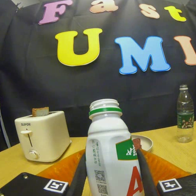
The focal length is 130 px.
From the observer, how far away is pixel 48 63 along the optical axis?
758mm

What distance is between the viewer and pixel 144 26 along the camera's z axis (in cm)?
78.4

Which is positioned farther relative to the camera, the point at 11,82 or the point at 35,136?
the point at 11,82

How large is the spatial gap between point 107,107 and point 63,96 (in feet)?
2.158

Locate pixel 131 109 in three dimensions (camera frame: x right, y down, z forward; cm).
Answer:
(19.5, 7.5, 73.3)

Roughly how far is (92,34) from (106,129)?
0.849 meters

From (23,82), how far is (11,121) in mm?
306

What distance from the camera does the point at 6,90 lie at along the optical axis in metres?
0.739

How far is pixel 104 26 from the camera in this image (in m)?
0.786

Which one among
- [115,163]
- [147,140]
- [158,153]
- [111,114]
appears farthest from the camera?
[147,140]

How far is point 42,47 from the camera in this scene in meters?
0.767

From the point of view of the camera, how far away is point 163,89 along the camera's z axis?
73.2 centimetres

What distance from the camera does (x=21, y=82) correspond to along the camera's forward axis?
2.445ft

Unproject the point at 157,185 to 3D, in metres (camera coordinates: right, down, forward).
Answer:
(0.037, 0.067, 0.059)

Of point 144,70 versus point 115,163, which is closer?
point 115,163

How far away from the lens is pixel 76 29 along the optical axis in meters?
0.785

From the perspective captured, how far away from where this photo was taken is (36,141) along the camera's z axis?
1.076 ft

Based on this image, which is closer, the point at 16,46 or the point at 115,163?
the point at 115,163

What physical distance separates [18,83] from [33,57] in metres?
0.223

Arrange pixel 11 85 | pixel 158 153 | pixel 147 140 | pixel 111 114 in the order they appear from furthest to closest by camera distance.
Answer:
pixel 11 85 → pixel 147 140 → pixel 158 153 → pixel 111 114

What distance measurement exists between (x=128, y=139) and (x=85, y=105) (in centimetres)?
63.9

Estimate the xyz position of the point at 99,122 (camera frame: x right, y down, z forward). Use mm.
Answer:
(1, 26, 120)

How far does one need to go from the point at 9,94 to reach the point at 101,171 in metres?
0.892
